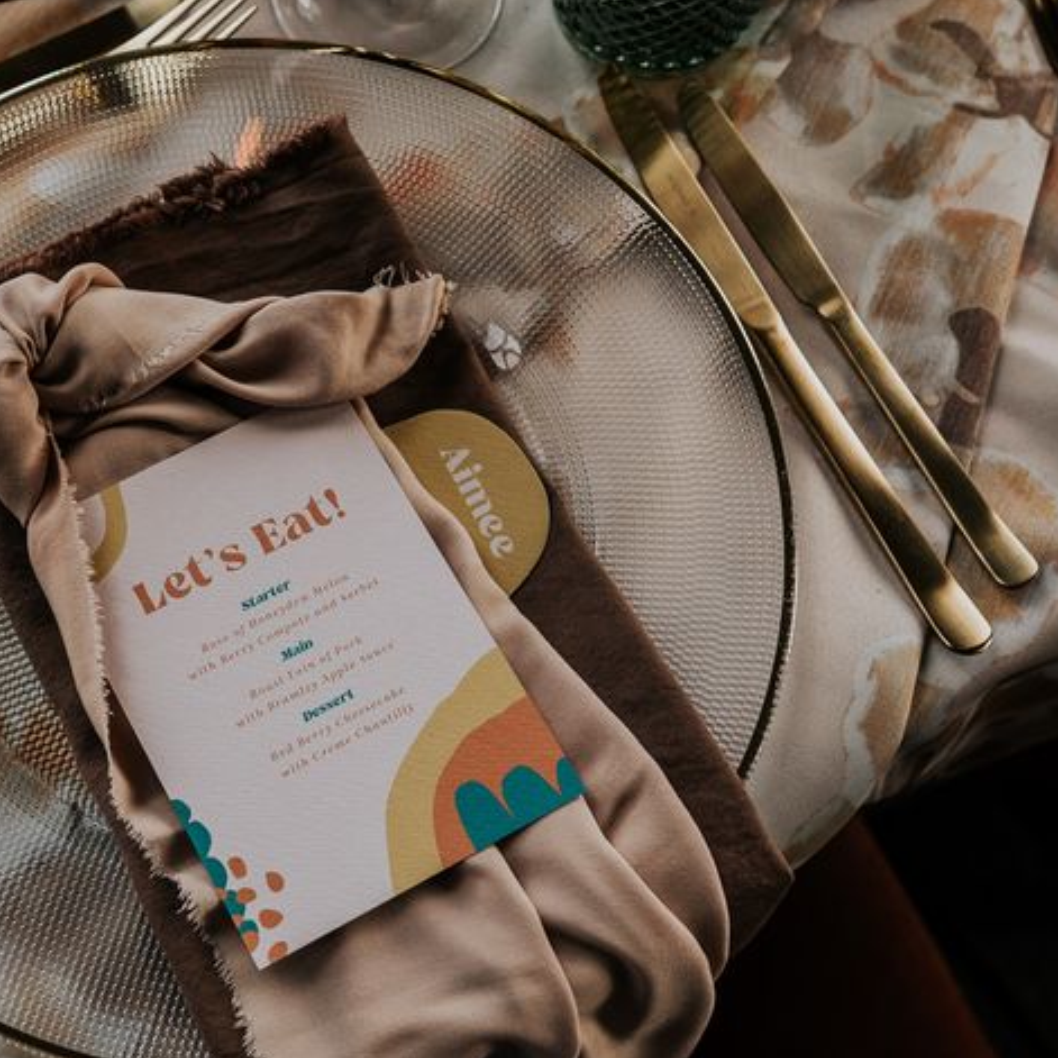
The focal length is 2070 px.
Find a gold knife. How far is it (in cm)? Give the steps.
Pixel: (791, 369)
Edges: (607, 73), (976, 652)
Size in pixels = √((976 − 607)² + (652 − 73)²) = 687 px
Physical size ≈ 21.3 cm
Distance = focal length × physical size / size in pixels = 2070 × 21.3 / 687 = 64.2 cm
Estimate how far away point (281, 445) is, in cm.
58.6
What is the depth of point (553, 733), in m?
0.568
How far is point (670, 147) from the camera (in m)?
0.660
